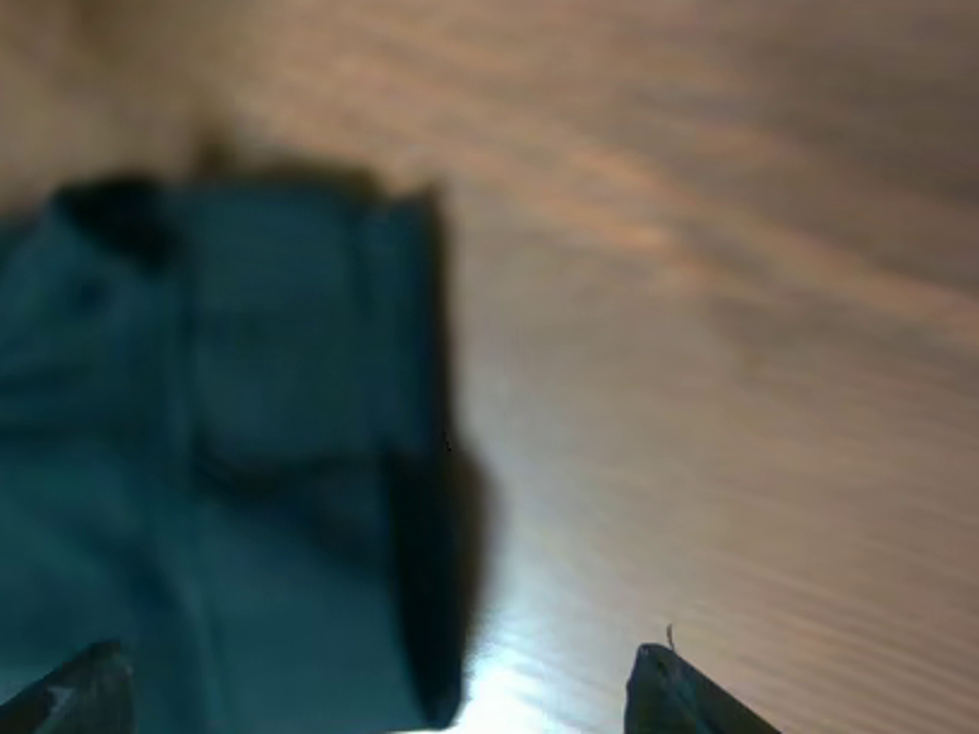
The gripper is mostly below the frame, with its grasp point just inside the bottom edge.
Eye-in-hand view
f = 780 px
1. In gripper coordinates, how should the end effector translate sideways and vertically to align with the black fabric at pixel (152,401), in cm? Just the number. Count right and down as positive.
(-7.5, 2.9)
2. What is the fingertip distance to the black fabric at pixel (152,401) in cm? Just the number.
17.9
